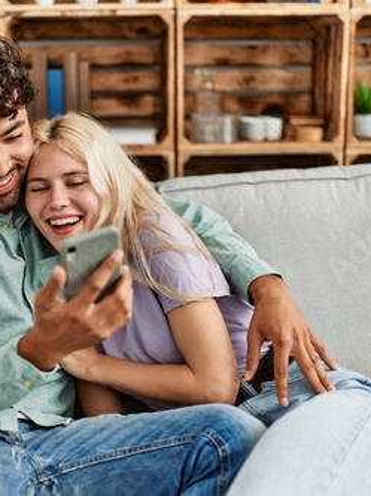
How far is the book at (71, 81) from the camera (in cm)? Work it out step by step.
Edges: (70, 51), (71, 110)
Physical size ~ 20.7 cm
Apparent size = sqrt((71 - 70)**2 + (110 - 51)**2) = 59 px
Focal length ~ 810 px
Depth = focal length * physical size / apparent size = 810 * 20.7 / 59 = 284.2 cm
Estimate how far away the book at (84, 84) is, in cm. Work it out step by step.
Edges: (84, 61), (85, 112)
Physical size ~ 18.0 cm
Apparent size = sqrt((85 - 84)**2 + (112 - 61)**2) = 51 px
Depth = focal length * physical size / apparent size = 810 * 18.0 / 51 = 285.9 cm
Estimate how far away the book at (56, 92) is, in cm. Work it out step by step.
Edges: (54, 67), (56, 115)
Physical size ~ 16.6 cm
Apparent size = sqrt((56 - 54)**2 + (115 - 67)**2) = 48 px
Depth = focal length * physical size / apparent size = 810 * 16.6 / 48 = 280.1 cm
